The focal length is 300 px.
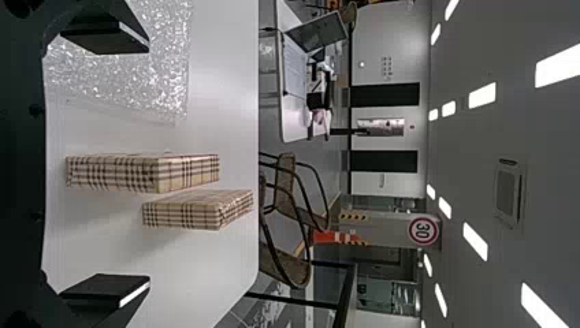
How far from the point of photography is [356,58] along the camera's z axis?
9508mm

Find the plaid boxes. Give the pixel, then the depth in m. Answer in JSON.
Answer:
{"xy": [144, 171], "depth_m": 0.248}

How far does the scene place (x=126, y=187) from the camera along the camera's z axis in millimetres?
256

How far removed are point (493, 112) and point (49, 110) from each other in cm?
520.0

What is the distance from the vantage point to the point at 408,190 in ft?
31.425

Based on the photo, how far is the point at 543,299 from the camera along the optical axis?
9.611 ft

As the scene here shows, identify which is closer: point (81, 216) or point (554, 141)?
point (81, 216)

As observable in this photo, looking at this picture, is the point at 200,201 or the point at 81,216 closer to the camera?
the point at 81,216

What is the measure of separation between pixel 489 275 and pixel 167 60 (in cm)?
525.6

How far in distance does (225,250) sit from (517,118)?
420.2 cm

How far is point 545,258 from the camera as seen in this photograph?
2.918 meters

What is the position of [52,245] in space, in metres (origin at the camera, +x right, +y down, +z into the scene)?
(-0.216, 0.074, 0.263)

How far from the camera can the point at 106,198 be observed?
315 mm

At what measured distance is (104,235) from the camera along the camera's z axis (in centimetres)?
31.4

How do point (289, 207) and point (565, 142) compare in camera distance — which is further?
point (565, 142)

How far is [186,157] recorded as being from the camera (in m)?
0.283

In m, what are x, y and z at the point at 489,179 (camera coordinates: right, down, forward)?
(2.906, 0.256, 4.410)

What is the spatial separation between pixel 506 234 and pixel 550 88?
73.93 inches
